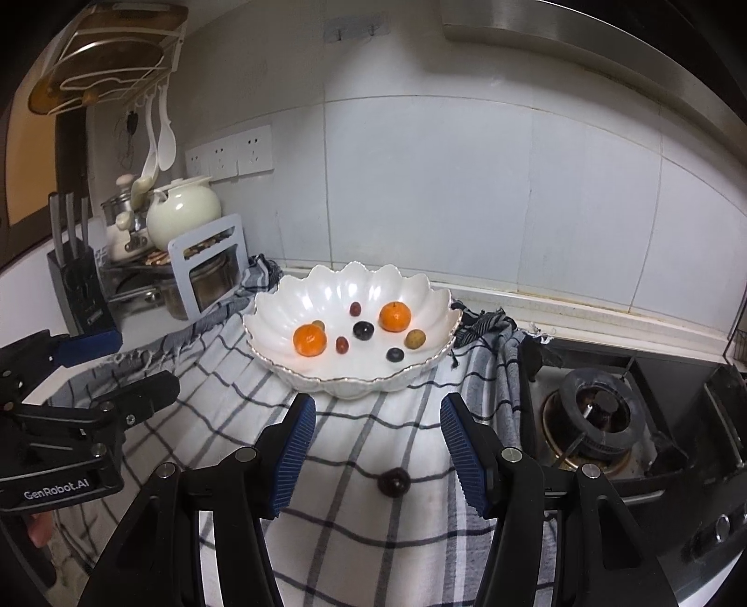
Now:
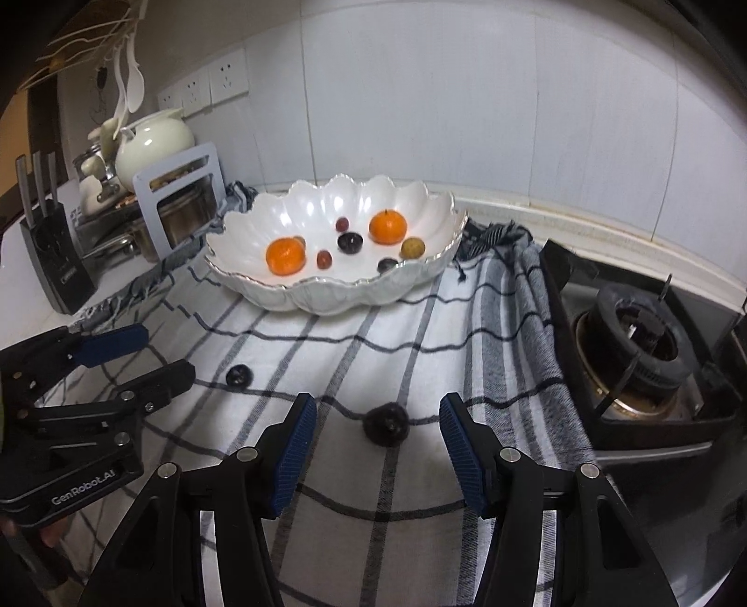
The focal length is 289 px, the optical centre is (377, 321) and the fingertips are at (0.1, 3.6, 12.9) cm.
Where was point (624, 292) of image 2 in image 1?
[587, 376]
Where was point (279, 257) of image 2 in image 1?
[305, 343]
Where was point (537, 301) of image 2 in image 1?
[511, 391]
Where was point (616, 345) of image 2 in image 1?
[570, 424]
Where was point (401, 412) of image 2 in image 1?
[404, 474]
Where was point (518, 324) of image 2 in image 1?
[495, 407]
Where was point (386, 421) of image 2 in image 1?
[393, 480]
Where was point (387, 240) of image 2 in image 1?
[394, 329]
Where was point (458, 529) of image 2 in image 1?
[445, 553]
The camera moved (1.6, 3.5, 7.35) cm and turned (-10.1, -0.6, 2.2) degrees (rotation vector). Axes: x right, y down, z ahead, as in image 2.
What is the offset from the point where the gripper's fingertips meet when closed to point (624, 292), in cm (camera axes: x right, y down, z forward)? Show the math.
In image 1: (587, 376)
Lens distortion: too large to triangulate
Estimated depth ≈ 20.2 cm
Right of the camera ≈ 23.9 cm
Down from the camera ≈ -2.8 cm
Offset = (right, down, depth) - fingertips = (23.9, -2.8, 20.2) - (0.1, 3.6, 12.9) = (23.8, -6.4, 7.3) cm
Between the fingers? no
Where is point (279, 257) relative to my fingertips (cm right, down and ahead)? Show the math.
In image 1: (305, 343)
Lens distortion: too large to triangulate
Estimated depth ≈ 29.0 cm
Right of the camera ≈ -10.5 cm
Down from the camera ≈ -6.7 cm
Offset = (right, down, depth) - fingertips = (-10.5, -6.7, 29.0) - (0.1, 3.6, 12.9) = (-10.6, -10.3, 16.1) cm
Between the fingers? no
